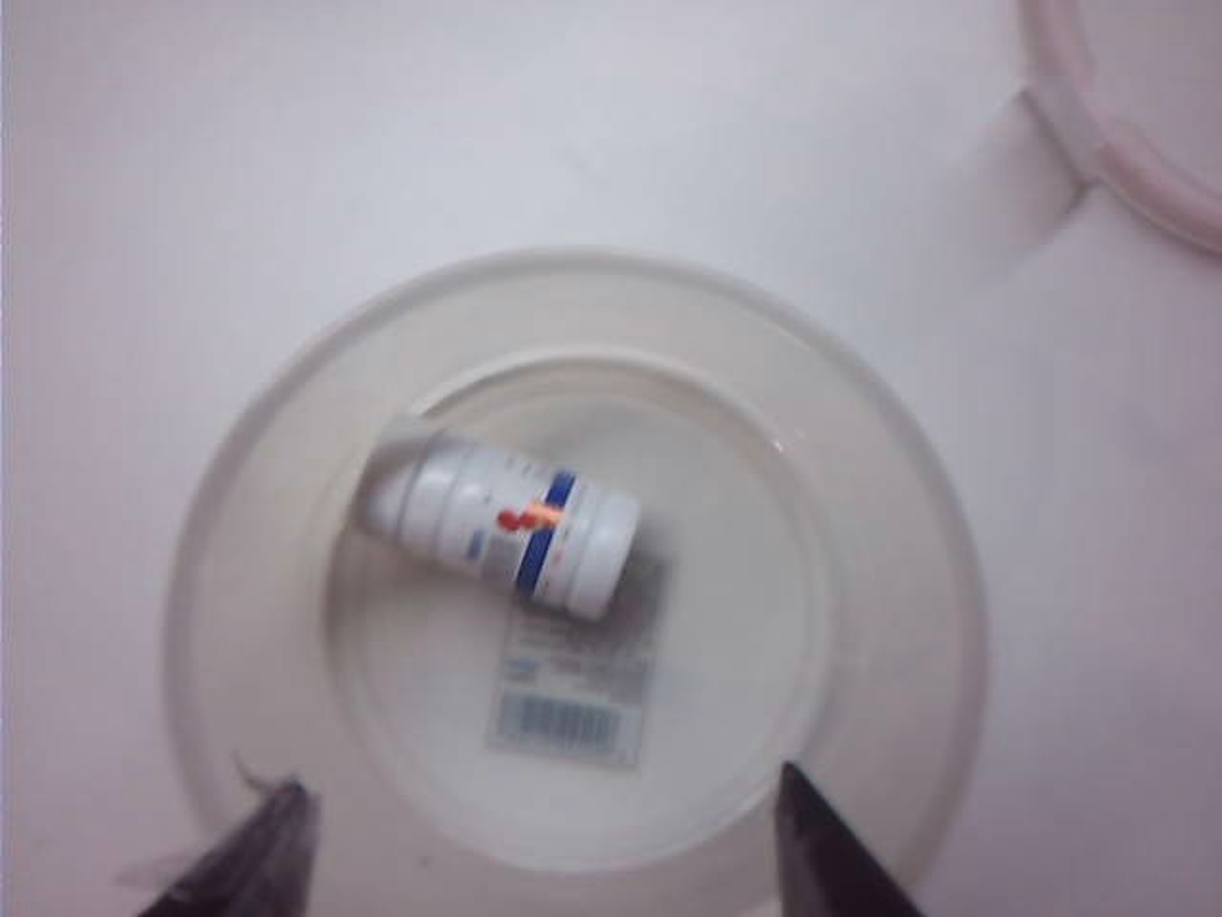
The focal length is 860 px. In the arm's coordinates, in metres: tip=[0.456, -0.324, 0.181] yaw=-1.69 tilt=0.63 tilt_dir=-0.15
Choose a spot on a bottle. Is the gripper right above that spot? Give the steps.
Bottle: pixel (510, 520)
Spot straight below the gripper: (578, 665)
Offset right in the picture: about -0.015 m
Offset up in the picture: about 0.036 m
Picture right, in the arm's axes = (cos(yaw), sin(yaw)) = (cos(-1.69), sin(-1.69)) = (-0.119, -0.993)
Picture up, in the arm's axes = (-sin(yaw), cos(yaw)) = (0.993, -0.119)
Move = offset right * picture right + offset up * picture up = -0.015 * (-0.119, -0.993) + 0.036 * (0.993, -0.119) = (0.038, 0.011) m
Goal = tip + move = (0.456, -0.324) + (0.038, 0.011) = (0.494, -0.313) m
Distance to move = sqrt(0.038^2 + 0.011^2) = 0.040 m
Lined up (within 0.02 m)? 0.040 >= 0.02, so no
